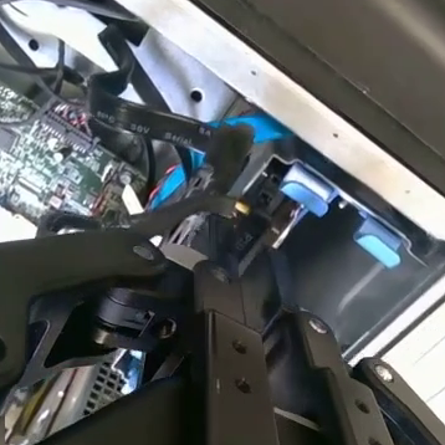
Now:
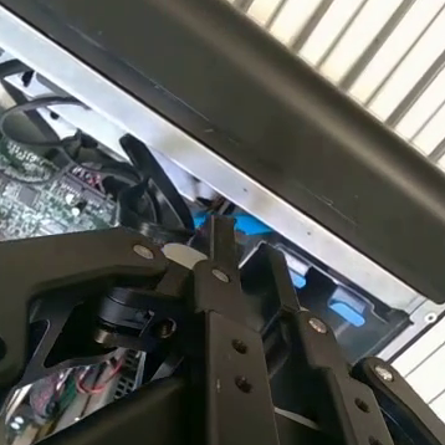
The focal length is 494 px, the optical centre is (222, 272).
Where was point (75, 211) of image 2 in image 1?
[58, 158]
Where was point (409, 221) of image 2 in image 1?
out of view
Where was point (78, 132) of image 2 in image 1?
[60, 61]
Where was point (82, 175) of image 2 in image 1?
[66, 115]
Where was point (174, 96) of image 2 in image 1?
out of view
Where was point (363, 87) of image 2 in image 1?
hidden
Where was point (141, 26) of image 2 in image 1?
out of view
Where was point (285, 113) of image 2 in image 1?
out of view
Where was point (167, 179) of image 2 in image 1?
[158, 96]
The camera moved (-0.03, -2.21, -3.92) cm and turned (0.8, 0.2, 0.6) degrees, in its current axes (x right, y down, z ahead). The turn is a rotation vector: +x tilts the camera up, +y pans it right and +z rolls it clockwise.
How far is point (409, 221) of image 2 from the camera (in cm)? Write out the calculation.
Match in image 1: out of view, so can't triangulate
Depth ≈ 17.2 cm
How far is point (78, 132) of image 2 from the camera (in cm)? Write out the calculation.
Match in image 1: (60, 61)
Lens distortion: small
Corrected for the turn = (60, 61) rotated by (-0.8, -0.2, -0.6) degrees = (57, 71)
Parallax in y = 71 - 132 = -61 px
Pixels from centre = 71 - 272 = -201 px
Depth = (focal length * move down - pixels from centre * move ahead) / parallax = (494 * (-2.21) - (-201) * (-3.92)) / (-61) = (-1091.74 - 787.92) / (-61) = -1879.66 / (-61) = 30.8 cm
